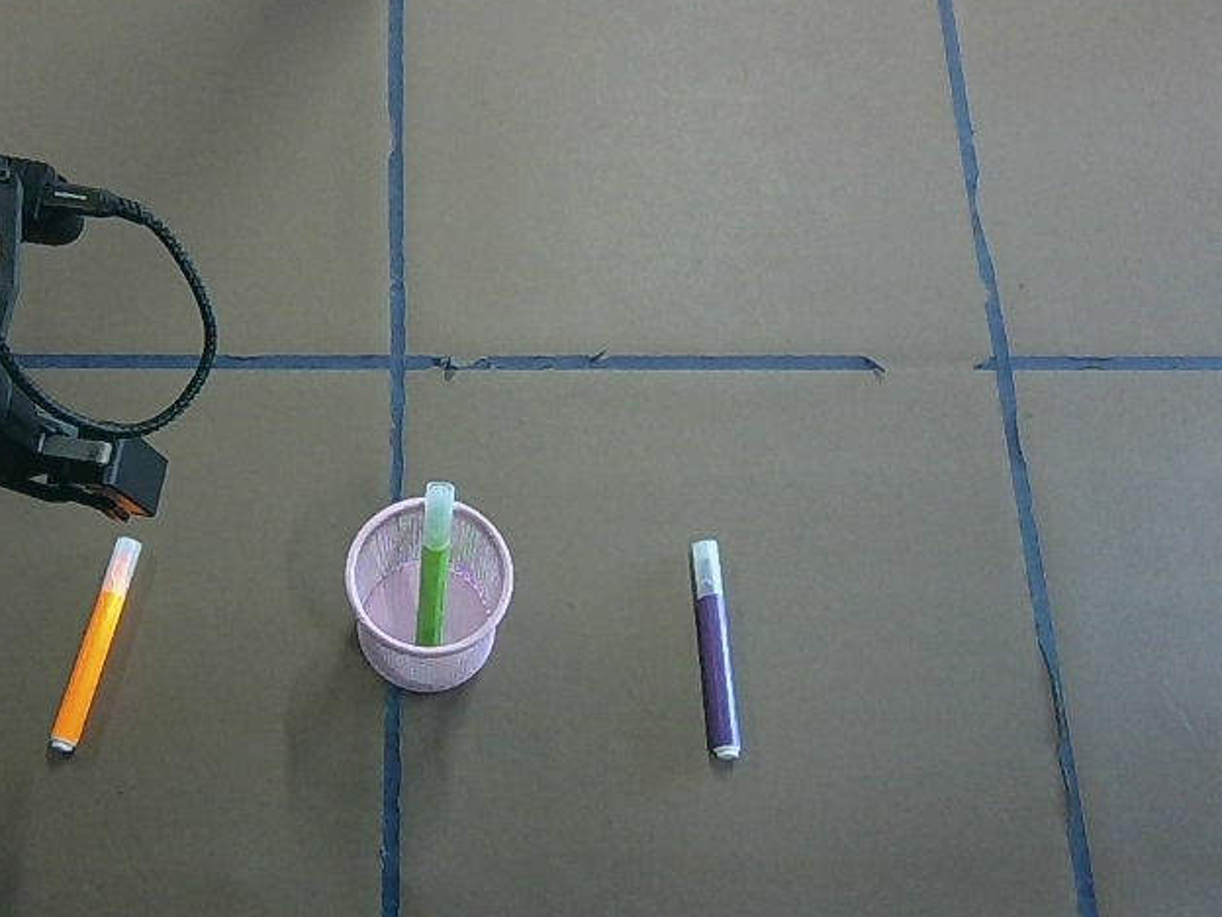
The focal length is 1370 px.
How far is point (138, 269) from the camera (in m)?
0.924
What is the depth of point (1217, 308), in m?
0.915
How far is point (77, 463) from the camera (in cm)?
56.9
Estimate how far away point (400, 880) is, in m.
0.783
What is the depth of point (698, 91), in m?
0.973
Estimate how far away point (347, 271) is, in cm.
92.4
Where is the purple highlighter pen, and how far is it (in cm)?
(707, 557), 85.2 cm
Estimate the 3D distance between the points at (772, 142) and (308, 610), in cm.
46.8
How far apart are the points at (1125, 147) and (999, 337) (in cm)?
19.2
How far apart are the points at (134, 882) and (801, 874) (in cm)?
38.2
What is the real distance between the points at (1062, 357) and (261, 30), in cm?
59.8
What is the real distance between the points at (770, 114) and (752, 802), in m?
0.489
